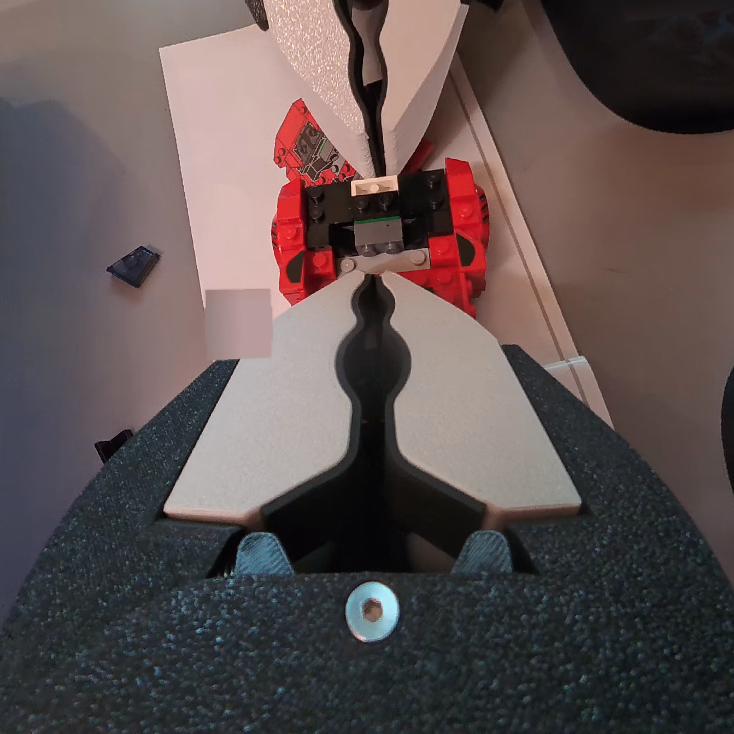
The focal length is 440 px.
Distance from the small white studded plate at 375,186 to the pale table at 48,8?
[A] 21 cm
[B] 12 cm
[C] 7 cm
[D] 38 cm
Answer:
A
Distance from the white instruction sheet at 212,121 to the point at 288,715?
[A] 46 cm
[B] 20 cm
[C] 31 cm
[D] 69 cm
Answer:
B
Distance from the point at 239,392 to the point at 561,524?
[A] 4 cm
[B] 2 cm
[C] 6 cm
[D] 10 cm
Answer:
C
Distance from the small dark translucent sloped brick at 133,264 to the point at 41,181?
[A] 7 cm
[B] 2 cm
[C] 3 cm
Answer:
A
